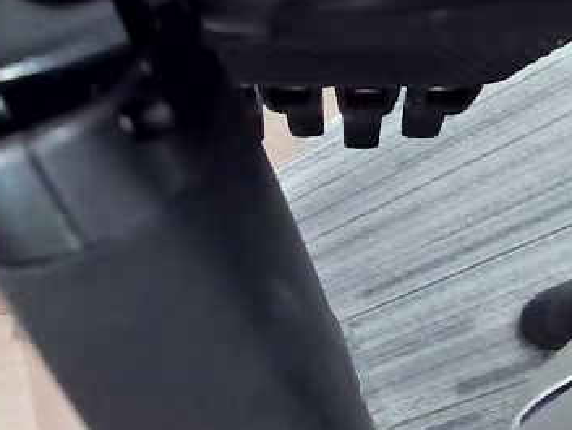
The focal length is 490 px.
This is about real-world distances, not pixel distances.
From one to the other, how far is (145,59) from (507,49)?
4.7 centimetres

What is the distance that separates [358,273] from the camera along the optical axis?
637 millimetres

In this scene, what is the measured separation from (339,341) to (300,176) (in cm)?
63.1

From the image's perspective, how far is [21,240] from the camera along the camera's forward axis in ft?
0.153

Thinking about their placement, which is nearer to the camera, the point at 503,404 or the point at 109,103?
the point at 109,103

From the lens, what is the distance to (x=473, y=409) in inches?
21.80

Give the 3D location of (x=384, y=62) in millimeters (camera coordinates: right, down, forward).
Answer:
(14, -22, 68)

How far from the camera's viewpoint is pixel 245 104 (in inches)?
2.46

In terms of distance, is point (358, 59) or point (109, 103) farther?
point (358, 59)

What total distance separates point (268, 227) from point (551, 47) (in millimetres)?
47

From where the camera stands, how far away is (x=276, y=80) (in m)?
0.073

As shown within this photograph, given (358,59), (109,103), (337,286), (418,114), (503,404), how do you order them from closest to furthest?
(109,103) < (358,59) < (418,114) < (503,404) < (337,286)

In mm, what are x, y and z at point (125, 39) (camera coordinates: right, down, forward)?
(-15, -16, 46)

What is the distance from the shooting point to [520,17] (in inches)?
2.19

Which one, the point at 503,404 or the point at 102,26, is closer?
the point at 102,26

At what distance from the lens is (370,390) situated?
60.8 centimetres

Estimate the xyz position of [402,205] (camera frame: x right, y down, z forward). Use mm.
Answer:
(151, -13, 626)

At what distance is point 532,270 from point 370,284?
0.641 ft

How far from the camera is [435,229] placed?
603 mm

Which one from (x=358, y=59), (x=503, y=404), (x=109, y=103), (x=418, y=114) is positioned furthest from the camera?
(x=503, y=404)

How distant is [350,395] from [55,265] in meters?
0.042

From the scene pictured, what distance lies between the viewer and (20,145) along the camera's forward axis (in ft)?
0.144
